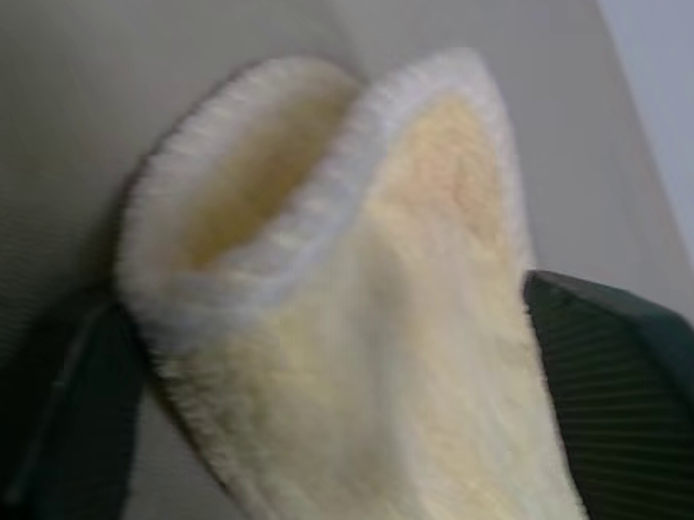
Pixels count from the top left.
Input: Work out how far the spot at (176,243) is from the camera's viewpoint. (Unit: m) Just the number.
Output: 0.089
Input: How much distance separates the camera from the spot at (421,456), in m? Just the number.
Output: 0.128
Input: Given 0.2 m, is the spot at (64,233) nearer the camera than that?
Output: yes
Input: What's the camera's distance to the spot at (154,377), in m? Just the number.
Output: 0.087
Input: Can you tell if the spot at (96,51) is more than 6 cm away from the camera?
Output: yes
